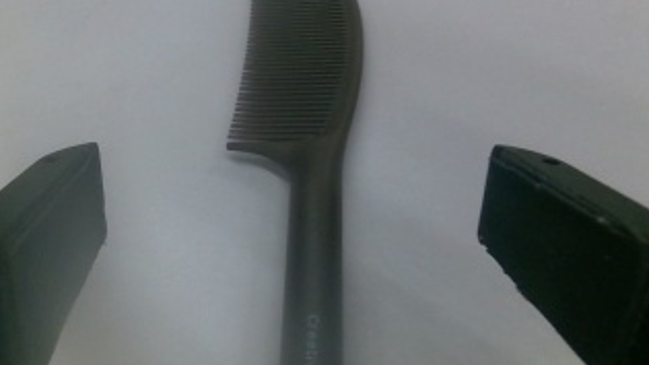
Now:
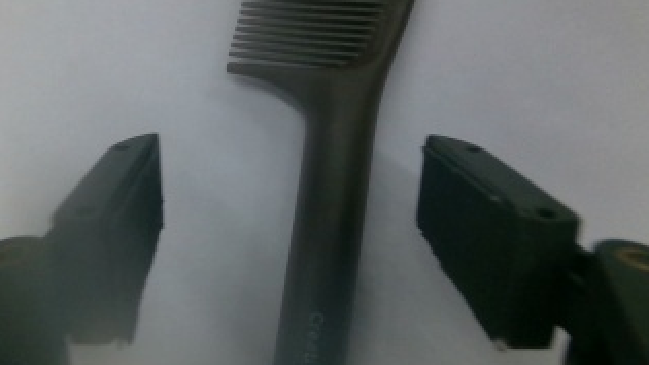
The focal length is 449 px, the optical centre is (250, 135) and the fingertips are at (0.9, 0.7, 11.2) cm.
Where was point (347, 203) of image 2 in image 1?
[328, 240]
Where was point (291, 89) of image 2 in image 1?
[276, 157]
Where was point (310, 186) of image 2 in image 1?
[298, 229]
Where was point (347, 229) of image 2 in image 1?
[331, 261]
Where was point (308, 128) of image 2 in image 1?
[291, 188]
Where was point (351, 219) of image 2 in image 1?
[334, 253]
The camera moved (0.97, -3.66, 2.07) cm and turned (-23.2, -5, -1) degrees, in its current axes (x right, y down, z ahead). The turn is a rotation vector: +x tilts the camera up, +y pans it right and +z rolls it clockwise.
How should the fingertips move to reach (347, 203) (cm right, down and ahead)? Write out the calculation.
Same point in image 1: (328, 240)
Lens distortion: small
Corrected for the turn = (328, 240) rotated by (23.2, 5, 1) degrees = (368, 57)
Parallax in y = 57 - 203 = -146 px
Pixels from centre = 57 - 135 = -78 px
Depth = (focal length * move down - pixels from centre * move ahead) / parallax = (449 * (-3.66) - (-78) * 2.07) / (-146) = (-1643.34 - (-161.46)) / (-146) = -1481.88 / (-146) = 10.1 cm
Right of the camera = (x - centre x) * depth / focal length = (347 - 250) * 10.1 / 449 = 2.2 cm
Down from the camera = (y - centre y) * depth / focal length = (203 - 135) * 10.1 / 449 = 1.5 cm
Offset = (right, down, depth) - fingertips = (2.2, 1.5, 10.1) - (0.9, 0.7, 11.2) = (1.3, 0.8, -1.1) cm
If I closed now, would that point be between the fingertips? yes
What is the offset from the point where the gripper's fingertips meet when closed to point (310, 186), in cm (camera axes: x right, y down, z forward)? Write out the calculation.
Same point in image 1: (298, 229)
Lens distortion: small
Corrected for the turn = (298, 229) rotated by (23.2, 5, 1) degrees = (338, 46)
Parallax in y = 46 - 186 = -140 px
Pixels from centre = 46 - 135 = -89 px
Depth = (focal length * move down - pixels from centre * move ahead) / parallax = (449 * (-3.66) - (-89) * 2.07) / (-140) = (-1643.34 - (-184.23)) / (-140) = -1459.11 / (-140) = 10.4 cm
Right of the camera = (x - centre x) * depth / focal length = (310 - 250) * 10.4 / 449 = 1.4 cm
Down from the camera = (y - centre y) * depth / focal length = (186 - 135) * 10.4 / 449 = 1.2 cm
Offset = (right, down, depth) - fingertips = (1.4, 1.2, 10.4) - (0.9, 0.7, 11.2) = (0.5, 0.5, -0.8) cm
If I closed now, would that point be between the fingertips? yes
